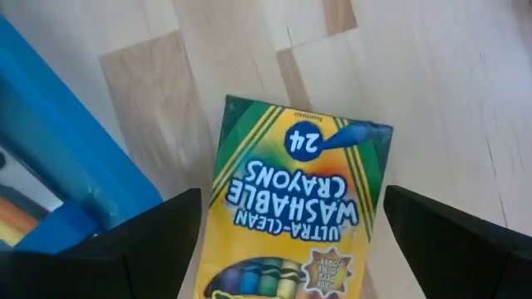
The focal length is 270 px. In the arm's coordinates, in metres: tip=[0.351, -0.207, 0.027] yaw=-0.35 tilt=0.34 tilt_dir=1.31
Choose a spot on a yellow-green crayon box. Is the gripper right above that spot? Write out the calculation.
Yellow-green crayon box: pixel (302, 159)
Going straight down, the gripper lands at: (293, 198)
Offset right in the picture ~ 0.004 m
Offset up in the picture ~ 0.016 m
Picture right, in the arm's axes = (cos(yaw), sin(yaw)) = (cos(-0.35), sin(-0.35)) = (0.939, -0.343)
Picture up, in the arm's axes = (-sin(yaw), cos(yaw)) = (0.343, 0.939)
Move = offset right * picture right + offset up * picture up = 0.004 * (0.939, -0.343) + 0.016 * (0.343, 0.939) = (0.009, 0.014) m
New position = tip + move = (0.351, -0.207) + (0.009, 0.014) = (0.360, -0.193) m
Length of the move = sqrt(0.009**2 + 0.014**2) = 0.017 m
Lined up (within 0.02 m)? 0.017 < 0.02, so yes
